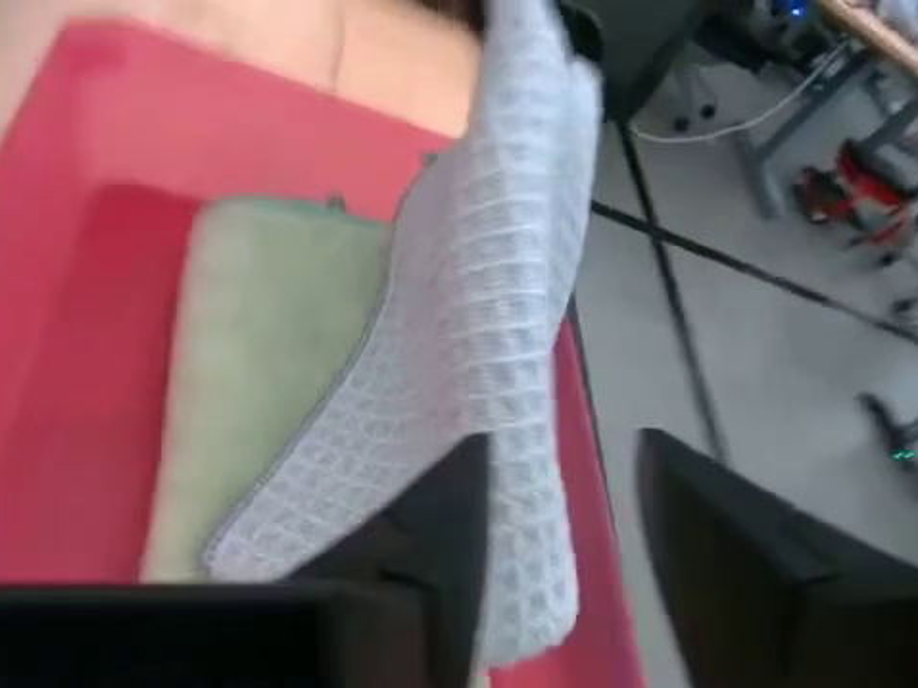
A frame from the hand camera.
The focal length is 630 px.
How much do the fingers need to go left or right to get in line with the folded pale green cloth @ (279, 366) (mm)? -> 80 millimetres left.
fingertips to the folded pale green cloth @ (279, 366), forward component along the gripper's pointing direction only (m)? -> 0.083 metres.
